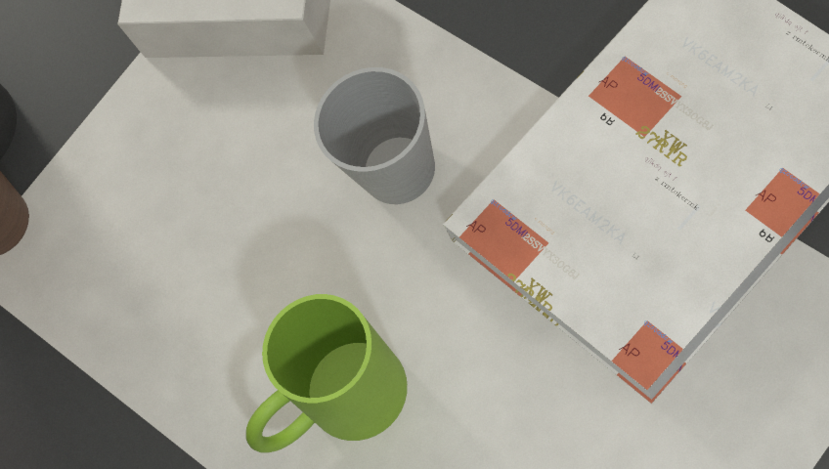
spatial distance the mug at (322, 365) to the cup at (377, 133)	6.3in.
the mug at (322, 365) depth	39.4in.
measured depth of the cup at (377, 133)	40.9in.
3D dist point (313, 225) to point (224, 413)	5.5in.
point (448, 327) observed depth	39.2in.
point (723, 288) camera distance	36.7in.
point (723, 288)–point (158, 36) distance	16.9in.
